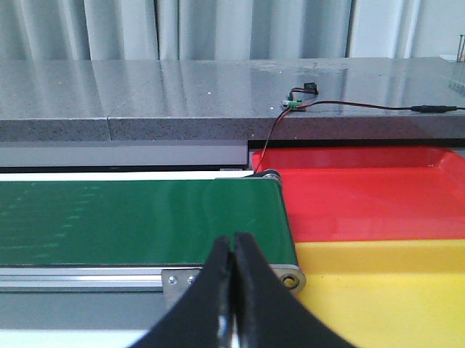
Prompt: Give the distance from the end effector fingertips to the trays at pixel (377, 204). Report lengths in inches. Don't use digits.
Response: Seventeen inches.

